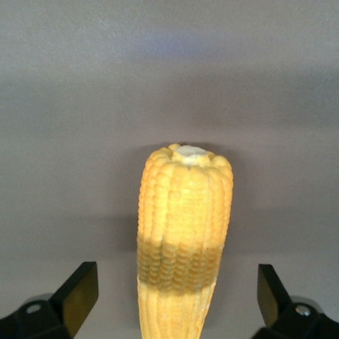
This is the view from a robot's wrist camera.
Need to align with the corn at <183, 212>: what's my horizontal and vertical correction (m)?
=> 0.00 m right, then 0.04 m up
